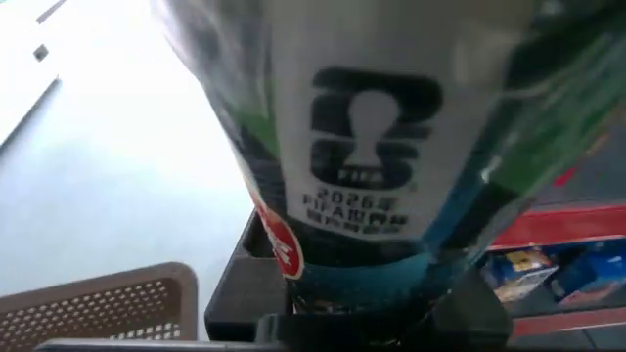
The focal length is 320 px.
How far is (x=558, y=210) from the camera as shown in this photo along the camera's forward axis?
0.345 m
